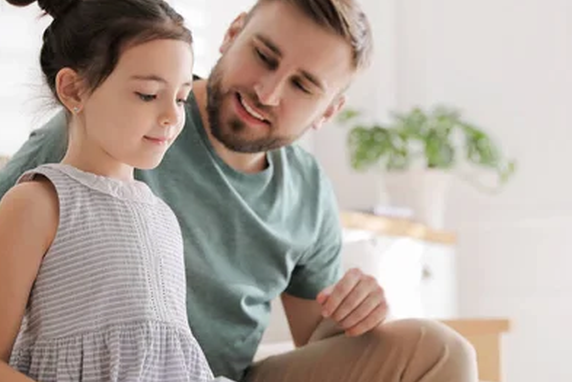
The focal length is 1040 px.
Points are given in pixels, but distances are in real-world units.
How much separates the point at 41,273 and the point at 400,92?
2943mm

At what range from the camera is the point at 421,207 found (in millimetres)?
3441

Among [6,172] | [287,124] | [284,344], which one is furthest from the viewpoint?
[284,344]

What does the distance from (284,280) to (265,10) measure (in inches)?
17.1

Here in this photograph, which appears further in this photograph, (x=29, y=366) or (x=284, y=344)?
(x=284, y=344)

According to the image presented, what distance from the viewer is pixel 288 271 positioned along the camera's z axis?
1617 millimetres

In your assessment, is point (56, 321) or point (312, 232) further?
point (312, 232)

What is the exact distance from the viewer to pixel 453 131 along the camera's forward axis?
3.73m

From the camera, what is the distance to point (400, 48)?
3.86 m

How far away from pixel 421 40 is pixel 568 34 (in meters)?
0.53

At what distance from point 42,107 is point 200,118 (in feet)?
1.37

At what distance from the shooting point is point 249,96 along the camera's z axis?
159cm

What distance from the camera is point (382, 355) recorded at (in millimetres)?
1485

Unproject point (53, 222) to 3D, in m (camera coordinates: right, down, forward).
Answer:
(-0.23, 0.03, 1.04)

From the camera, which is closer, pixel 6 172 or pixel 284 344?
pixel 6 172

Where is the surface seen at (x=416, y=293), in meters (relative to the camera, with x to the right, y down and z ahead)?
(0.38, 0.30, 3.01)

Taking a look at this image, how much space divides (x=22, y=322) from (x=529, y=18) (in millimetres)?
2953

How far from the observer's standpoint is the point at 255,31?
1652 mm

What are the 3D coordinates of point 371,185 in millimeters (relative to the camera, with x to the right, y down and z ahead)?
(313, -18, 3788)

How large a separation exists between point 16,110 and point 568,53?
218cm

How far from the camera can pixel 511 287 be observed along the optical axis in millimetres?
3615

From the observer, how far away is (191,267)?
1447 millimetres

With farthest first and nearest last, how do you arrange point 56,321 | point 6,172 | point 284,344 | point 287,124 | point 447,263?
point 447,263 → point 284,344 → point 287,124 → point 6,172 → point 56,321
